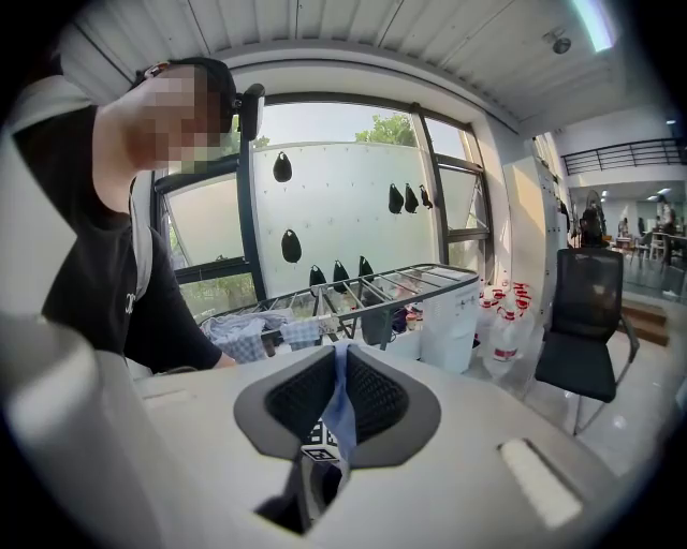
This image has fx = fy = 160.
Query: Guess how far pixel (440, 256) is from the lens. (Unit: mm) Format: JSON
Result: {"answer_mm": 1485}
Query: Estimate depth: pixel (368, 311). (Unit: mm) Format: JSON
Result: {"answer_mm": 477}
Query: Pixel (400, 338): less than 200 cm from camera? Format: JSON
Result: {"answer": true}
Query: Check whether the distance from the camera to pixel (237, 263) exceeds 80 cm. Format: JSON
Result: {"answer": true}
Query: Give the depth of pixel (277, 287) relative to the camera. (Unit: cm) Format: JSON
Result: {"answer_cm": 123.6}
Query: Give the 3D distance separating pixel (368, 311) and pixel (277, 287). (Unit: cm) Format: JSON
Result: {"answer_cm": 97.4}
